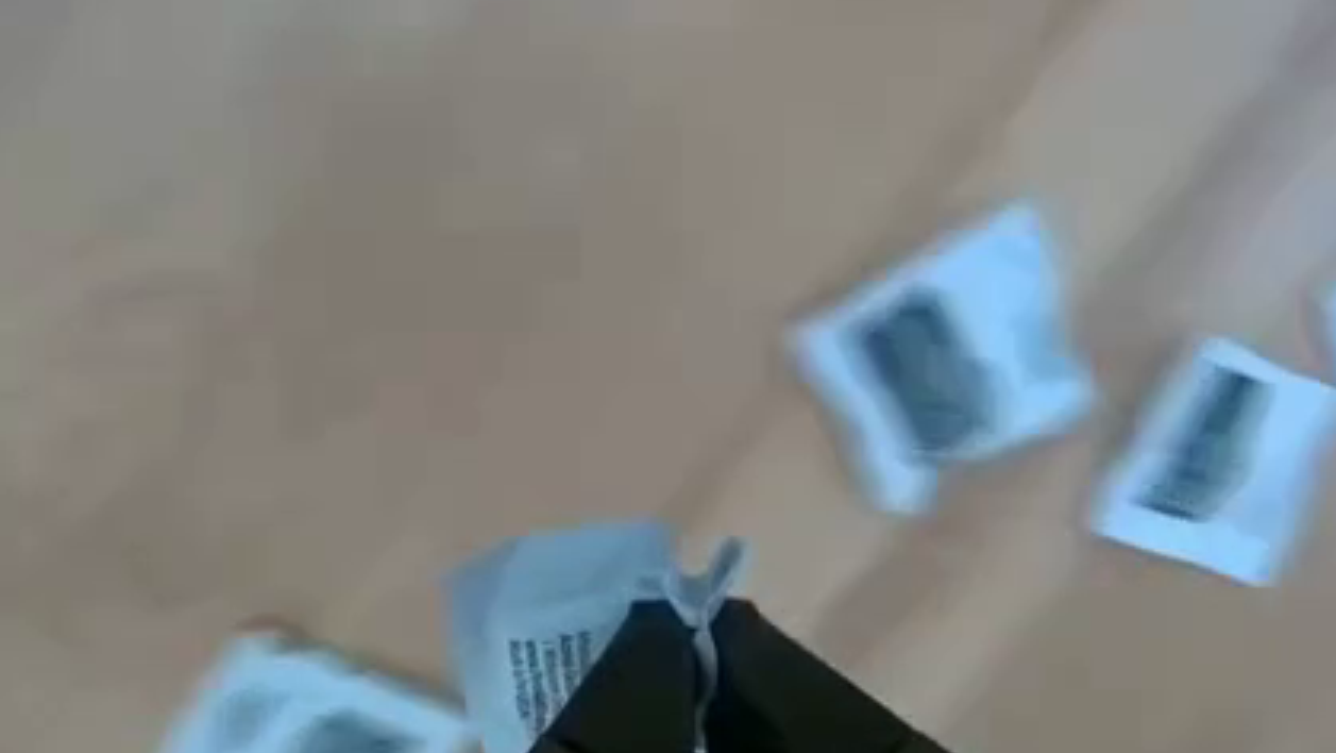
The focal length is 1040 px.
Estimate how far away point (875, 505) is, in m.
0.22
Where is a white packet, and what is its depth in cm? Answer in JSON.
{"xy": [1206, 489], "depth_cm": 24.0}
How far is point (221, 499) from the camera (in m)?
0.19
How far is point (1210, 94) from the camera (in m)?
0.21
